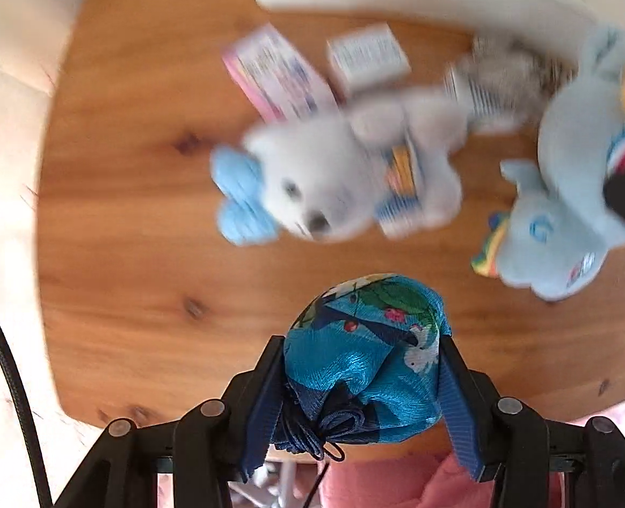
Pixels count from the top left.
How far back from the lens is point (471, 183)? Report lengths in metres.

~0.252 m

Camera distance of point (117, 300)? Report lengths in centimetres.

~22.0 cm

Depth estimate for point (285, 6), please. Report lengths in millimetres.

~243 mm

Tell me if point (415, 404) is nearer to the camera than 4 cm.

No

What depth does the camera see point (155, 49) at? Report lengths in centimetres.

~22.2 cm

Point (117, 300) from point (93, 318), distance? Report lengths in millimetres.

~26 mm

